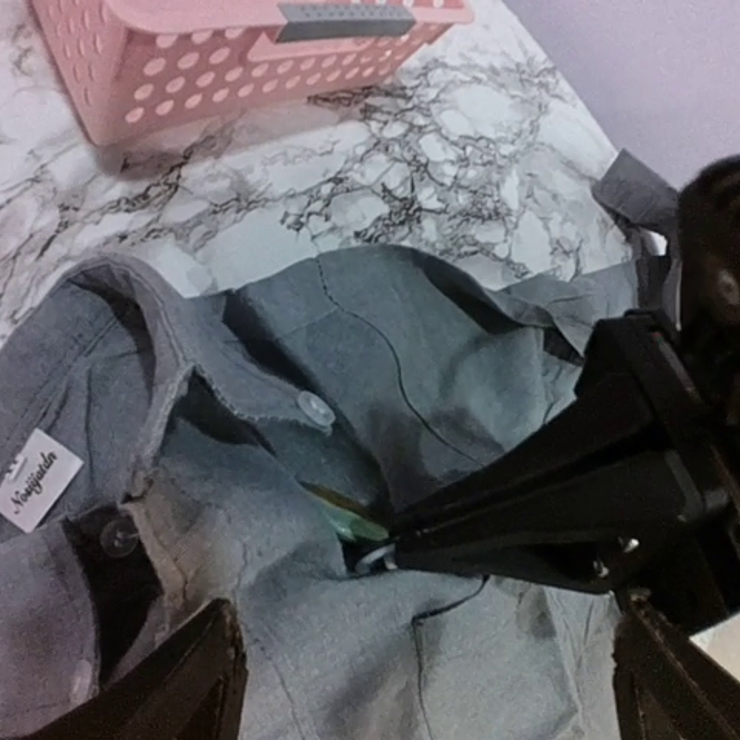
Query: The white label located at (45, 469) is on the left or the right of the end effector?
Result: The white label located at (45, 469)? left.
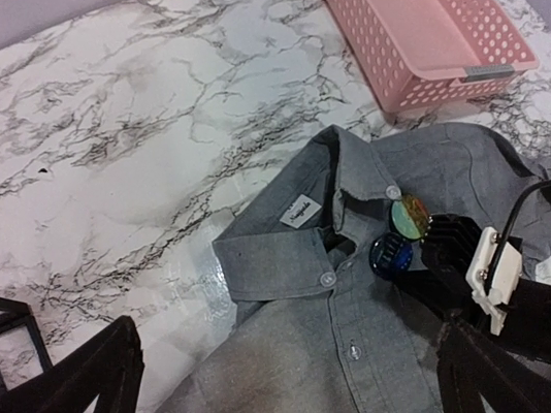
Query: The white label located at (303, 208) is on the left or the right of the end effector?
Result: The white label located at (303, 208)? right.
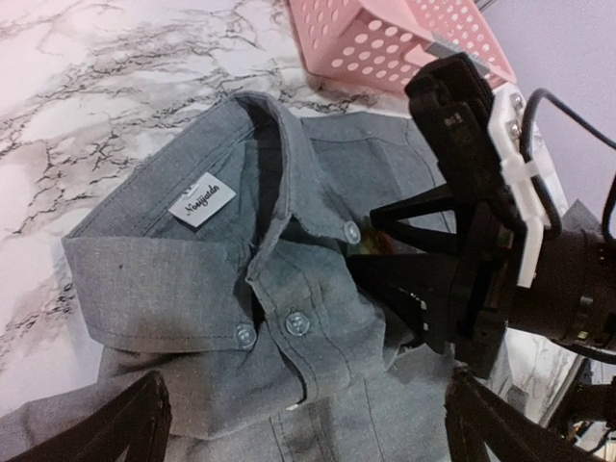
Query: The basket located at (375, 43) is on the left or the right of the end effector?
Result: The basket located at (375, 43)? right.
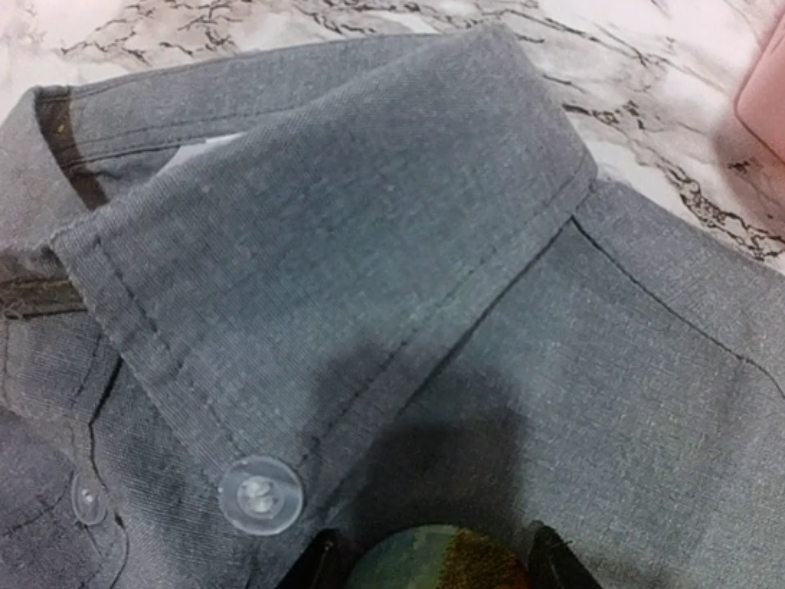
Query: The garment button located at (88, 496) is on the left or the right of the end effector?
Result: The garment button located at (88, 496)? left.
